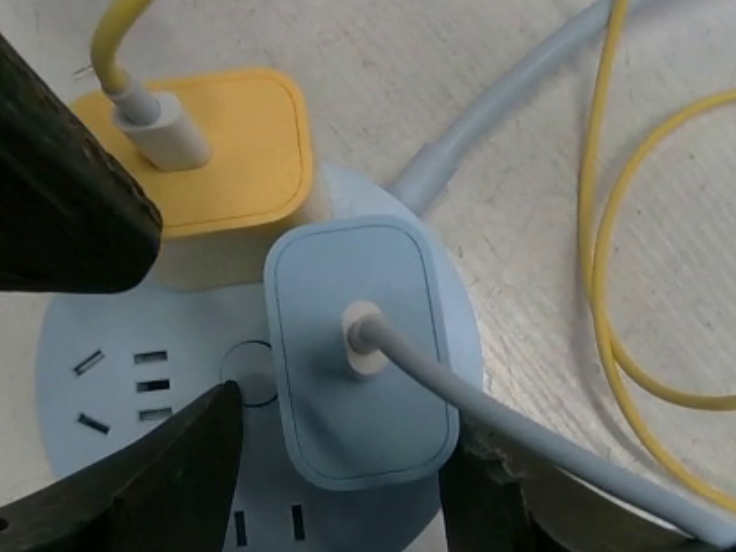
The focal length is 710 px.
The vertical direction in the picture that takes the white connector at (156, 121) to the yellow plug is down.
From the jaws, the white connector is off to the left as seen in the photo.
Best lateral move for the gripper to clear the yellow plug: right.
